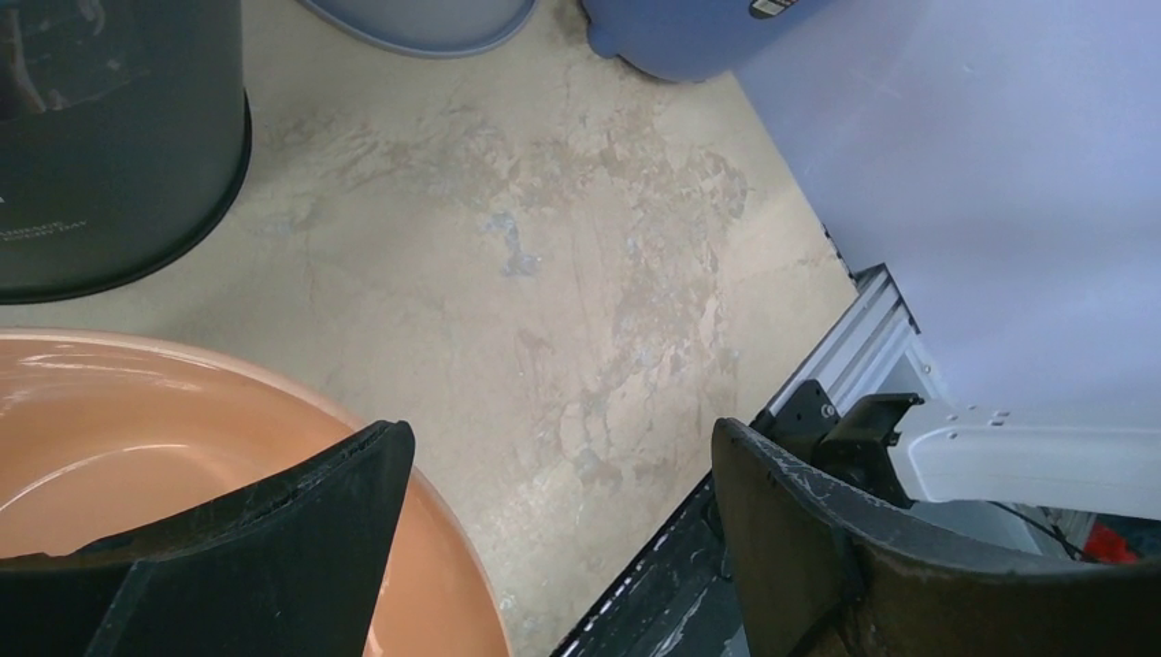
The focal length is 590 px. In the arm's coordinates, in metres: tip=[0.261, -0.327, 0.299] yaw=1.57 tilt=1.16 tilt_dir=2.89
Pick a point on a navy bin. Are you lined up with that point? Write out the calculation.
Navy bin: at (683, 40)
Spot straight below the gripper: (362, 461)
Gap right in the image: about 0.198 m
Gap up in the image: about 0.335 m
Image right, in the arm's axes = (cos(yaw), sin(yaw)) = (cos(1.57), sin(1.57)) = (0.001, 1.000)
Image up, in the arm's axes = (-sin(yaw), cos(yaw)) = (-1.000, 0.001)
Move = gap right * image right + gap up * image up = 0.198 * (0.001, 1.000) + 0.335 * (-1.000, 0.001) = (-0.335, 0.198) m
New position = tip + move = (0.261, -0.327) + (-0.335, 0.198) = (-0.074, -0.129) m
Length of the move = sqrt((-0.335)^2 + 0.198^2) = 0.389 m
Lined up (within 0.02 m)? 0.389 >= 0.02, so no
